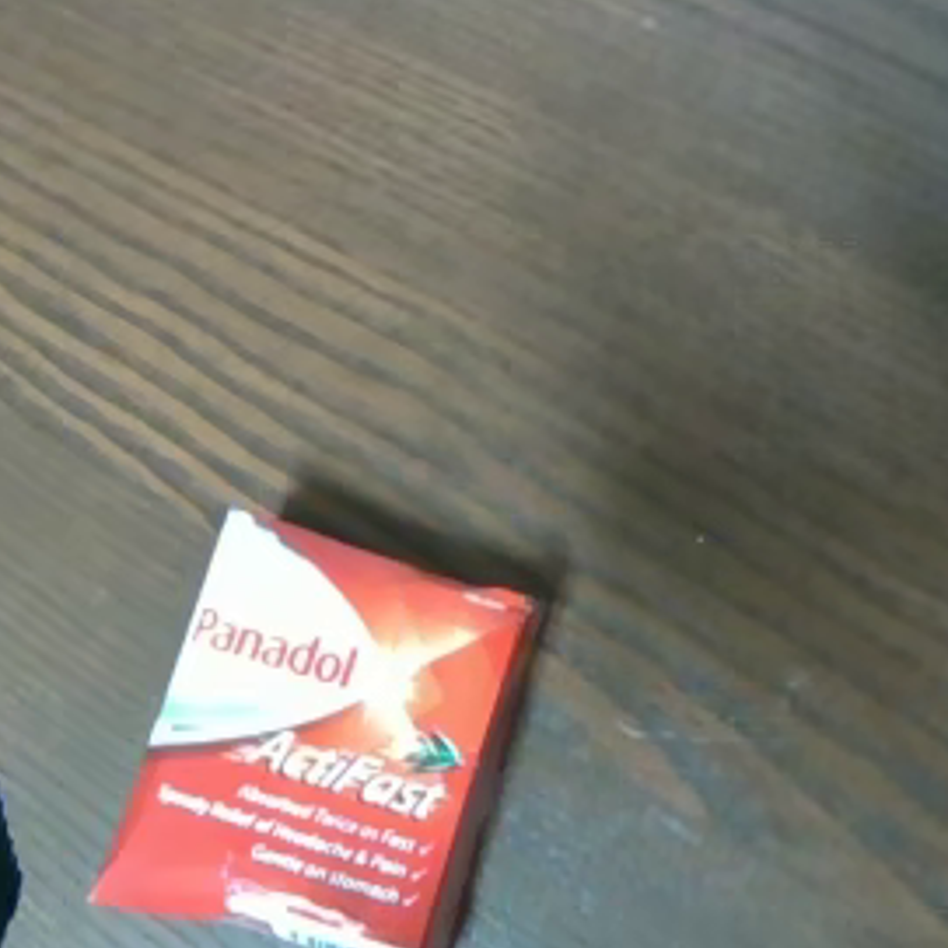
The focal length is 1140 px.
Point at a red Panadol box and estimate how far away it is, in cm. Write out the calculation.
Location: (313, 795)
Endpoints: (267, 928), (378, 556)
Span in pixels = √((378 - 267)² + (928 - 556)²) = 388 px
Physical span ≈ 7.7 cm
Depth = focal length × physical span / span in pixels = 1140 × 7.7 / 388 = 22.6 cm
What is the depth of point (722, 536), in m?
0.274
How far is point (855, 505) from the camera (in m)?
0.274
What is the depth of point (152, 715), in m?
0.271
